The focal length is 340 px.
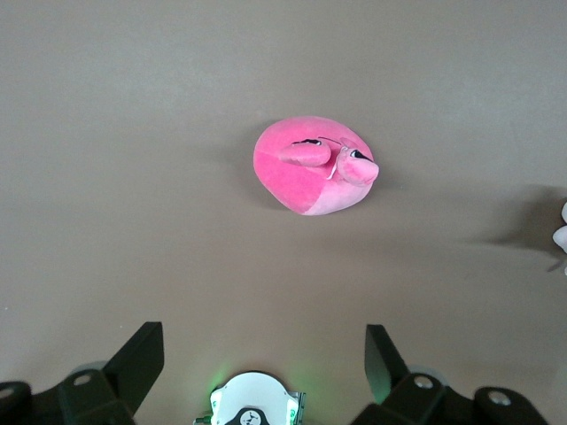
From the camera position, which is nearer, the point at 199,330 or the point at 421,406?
the point at 421,406

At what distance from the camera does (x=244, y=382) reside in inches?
26.98

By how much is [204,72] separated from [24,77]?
30.7 cm

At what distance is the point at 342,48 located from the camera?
0.55m

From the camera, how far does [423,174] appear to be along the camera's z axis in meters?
0.59

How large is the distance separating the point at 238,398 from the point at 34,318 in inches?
17.52

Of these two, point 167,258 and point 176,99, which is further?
point 167,258

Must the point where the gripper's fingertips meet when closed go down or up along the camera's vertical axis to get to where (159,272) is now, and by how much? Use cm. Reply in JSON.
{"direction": "down", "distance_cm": 4.5}

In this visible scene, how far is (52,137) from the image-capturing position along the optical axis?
23.49 inches

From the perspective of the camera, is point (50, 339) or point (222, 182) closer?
point (222, 182)

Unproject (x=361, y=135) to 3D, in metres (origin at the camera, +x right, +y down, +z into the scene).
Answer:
(0.126, -0.136, 0.579)

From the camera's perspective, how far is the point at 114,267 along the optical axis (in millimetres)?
655

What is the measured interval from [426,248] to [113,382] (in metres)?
0.60

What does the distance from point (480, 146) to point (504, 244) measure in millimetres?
187

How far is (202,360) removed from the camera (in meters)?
0.70

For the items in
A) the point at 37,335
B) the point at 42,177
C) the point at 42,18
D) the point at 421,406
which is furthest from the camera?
the point at 37,335

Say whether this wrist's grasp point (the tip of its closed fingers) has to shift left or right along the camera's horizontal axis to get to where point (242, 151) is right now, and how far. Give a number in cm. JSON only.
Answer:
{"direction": "left", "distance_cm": 6.5}

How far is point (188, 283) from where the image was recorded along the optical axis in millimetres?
657

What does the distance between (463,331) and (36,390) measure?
0.90 meters

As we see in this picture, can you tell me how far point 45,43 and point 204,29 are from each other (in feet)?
0.87

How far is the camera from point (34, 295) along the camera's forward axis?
0.68 meters

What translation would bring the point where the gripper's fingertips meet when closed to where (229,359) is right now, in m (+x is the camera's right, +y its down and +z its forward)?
(-0.106, 0.229, 0.533)

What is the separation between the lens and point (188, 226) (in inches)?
24.75

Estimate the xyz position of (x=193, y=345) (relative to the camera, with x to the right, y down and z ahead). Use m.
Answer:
(-0.187, 0.262, 0.692)

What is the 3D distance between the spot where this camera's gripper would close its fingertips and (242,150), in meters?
0.47

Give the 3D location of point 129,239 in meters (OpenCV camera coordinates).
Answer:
(-0.292, 0.043, 0.639)

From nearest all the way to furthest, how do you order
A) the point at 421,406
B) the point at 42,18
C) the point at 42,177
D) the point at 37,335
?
the point at 421,406, the point at 42,18, the point at 42,177, the point at 37,335
